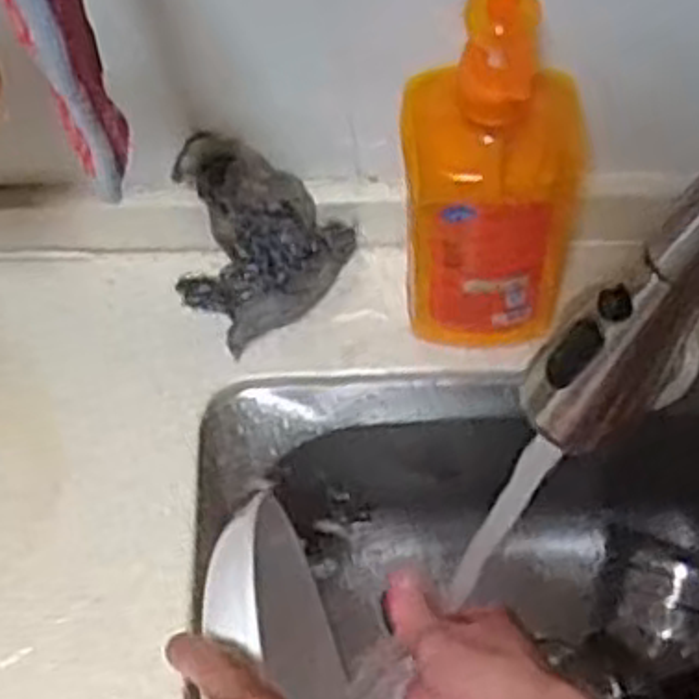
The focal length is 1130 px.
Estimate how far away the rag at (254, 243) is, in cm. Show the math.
Endpoints: (174, 163), (325, 296)
True size ≈ 11.8 cm
Size in the image = √((325 - 174)² + (296 - 163)²) = 201 px
Distance = focal length · true size / size in the image = 1130 · 11.8 / 201 = 66.3 cm
